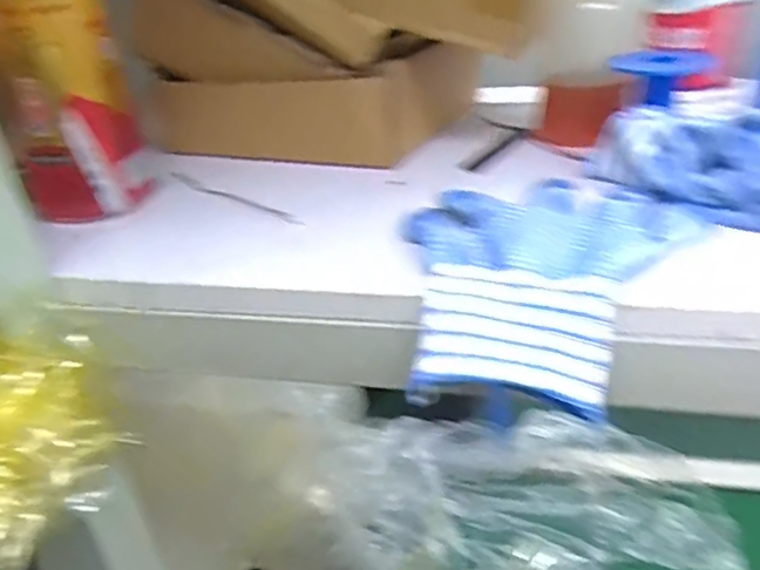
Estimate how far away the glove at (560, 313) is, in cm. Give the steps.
Edges: (401, 229), (706, 229)
Physical span ≈ 15.1 cm
Apparent span = 706 - 401 = 305 px
Focal length ≈ 680 px
Distance = focal length * physical span / apparent span = 680 * 15.1 / 305 = 33.7 cm
